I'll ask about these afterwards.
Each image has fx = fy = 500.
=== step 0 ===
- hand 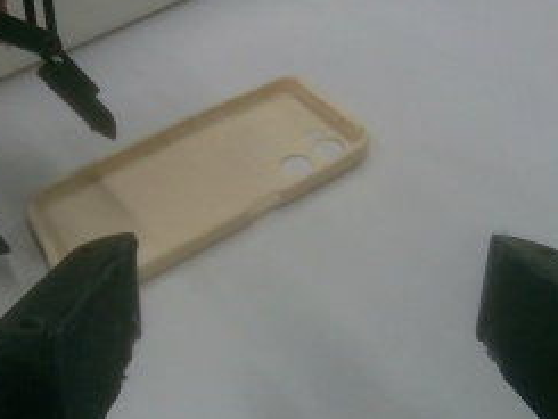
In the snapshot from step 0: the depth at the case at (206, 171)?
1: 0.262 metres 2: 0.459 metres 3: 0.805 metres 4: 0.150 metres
1
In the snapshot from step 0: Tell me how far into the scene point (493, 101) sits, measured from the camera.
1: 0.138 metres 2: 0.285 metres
2
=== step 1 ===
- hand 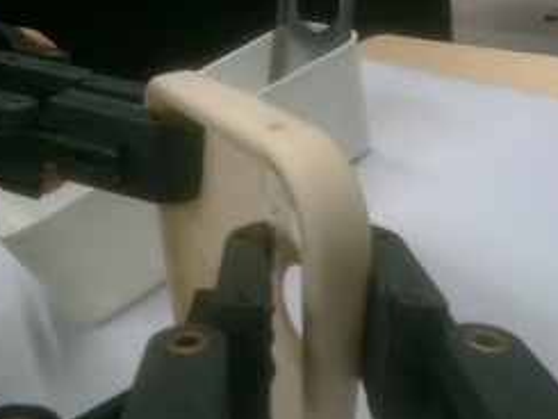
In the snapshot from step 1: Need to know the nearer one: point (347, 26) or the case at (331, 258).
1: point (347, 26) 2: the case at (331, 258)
2
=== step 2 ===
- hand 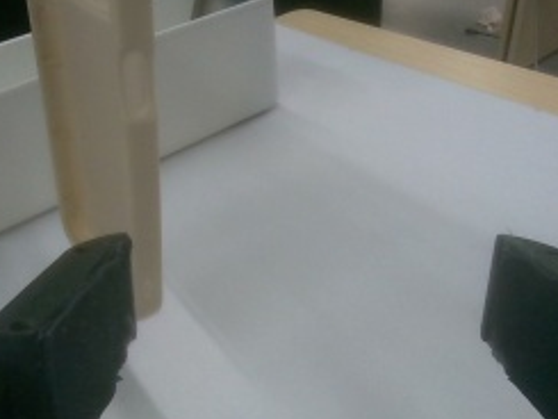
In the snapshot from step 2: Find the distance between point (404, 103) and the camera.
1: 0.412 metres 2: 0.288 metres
1
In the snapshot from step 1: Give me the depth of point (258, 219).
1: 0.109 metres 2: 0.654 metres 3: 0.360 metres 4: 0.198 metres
1
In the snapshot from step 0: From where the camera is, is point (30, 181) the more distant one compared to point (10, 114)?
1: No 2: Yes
1
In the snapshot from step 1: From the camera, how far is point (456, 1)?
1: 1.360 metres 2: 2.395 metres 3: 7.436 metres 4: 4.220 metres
2
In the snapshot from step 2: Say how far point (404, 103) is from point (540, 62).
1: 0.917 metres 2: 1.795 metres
2
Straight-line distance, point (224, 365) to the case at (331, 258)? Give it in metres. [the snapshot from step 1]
0.025 metres
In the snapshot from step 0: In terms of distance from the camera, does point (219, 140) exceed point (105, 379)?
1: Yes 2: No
1
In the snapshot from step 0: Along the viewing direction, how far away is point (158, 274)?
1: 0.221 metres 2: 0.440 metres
1
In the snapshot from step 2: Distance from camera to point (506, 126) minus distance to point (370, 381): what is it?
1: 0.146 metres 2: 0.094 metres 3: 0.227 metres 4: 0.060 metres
1
